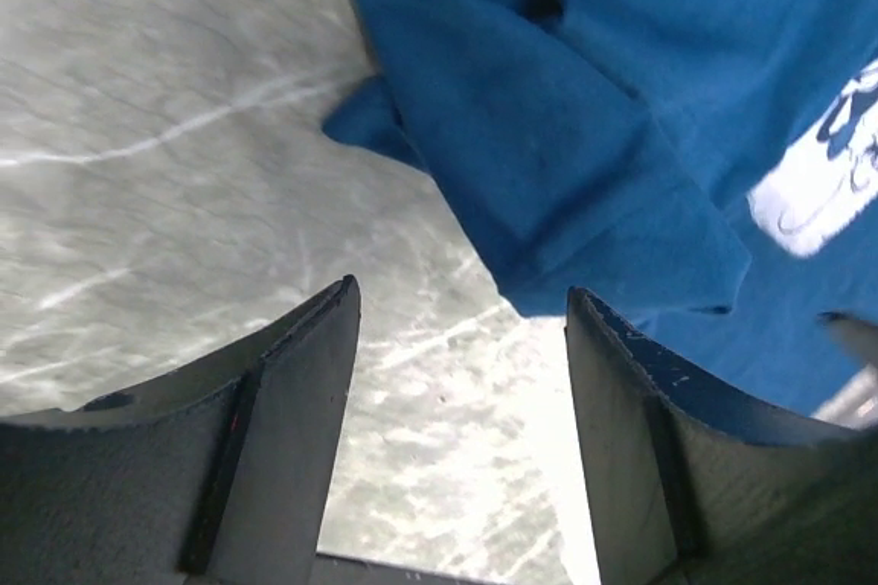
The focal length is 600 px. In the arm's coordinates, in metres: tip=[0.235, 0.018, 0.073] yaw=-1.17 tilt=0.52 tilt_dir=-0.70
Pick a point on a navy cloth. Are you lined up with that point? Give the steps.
Navy cloth: at (612, 35)
Where the gripper would land: (376, 168)
Error right in the image ≈ 0.072 m
Error up in the image ≈ 0.040 m
Image right, in the arm's axes = (cos(yaw), sin(yaw)) = (cos(-1.17), sin(-1.17)) = (0.390, -0.921)
Image up, in the arm's axes = (-sin(yaw), cos(yaw)) = (0.921, 0.390)
Move = error right · image right + error up · image up = 0.072 · (0.390, -0.921) + 0.040 · (0.921, 0.390) = (0.065, -0.051) m
New position = tip + move = (0.235, 0.018) + (0.065, -0.051) = (0.300, -0.033) m
Length of the move = √(0.065² + (-0.051)²) = 0.083 m
Lined up (within 0.02 m)? 0.083 ≥ 0.02, so no
